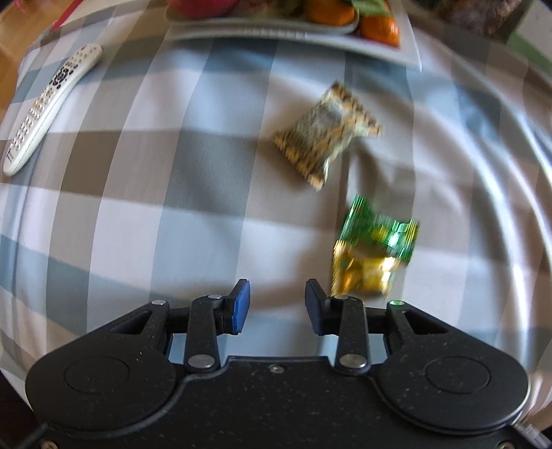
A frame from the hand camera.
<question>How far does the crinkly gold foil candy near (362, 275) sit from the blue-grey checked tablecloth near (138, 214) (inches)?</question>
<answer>6.5 in</answer>
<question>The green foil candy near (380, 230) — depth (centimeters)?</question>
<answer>15.6 cm</answer>
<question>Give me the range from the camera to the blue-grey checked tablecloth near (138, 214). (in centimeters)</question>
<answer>17.4 cm</answer>
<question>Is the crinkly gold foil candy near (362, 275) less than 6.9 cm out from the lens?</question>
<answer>no</answer>
